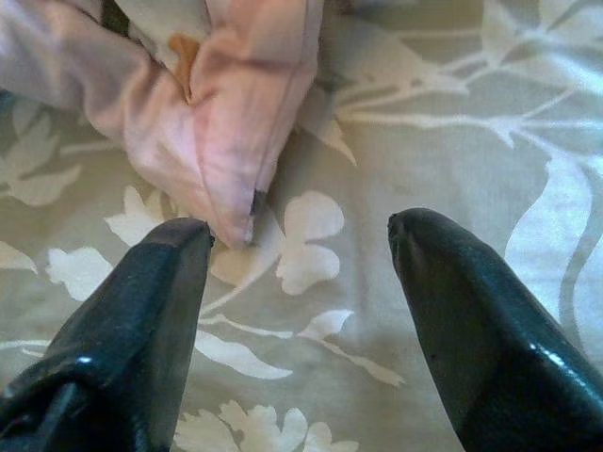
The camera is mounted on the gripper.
Operator: From where the camera stands, is pixel (327,74) or pixel (73,165) closer?
Robot: pixel (327,74)
Operator: Of pixel (206,236) and pixel (278,169), which is a longer way from the camera?
Robot: Pixel (278,169) is the more distant one.
Operator: How far is it from pixel (327,74) over to pixel (73,165), in m?
Robot: Best guess: 0.131 m.
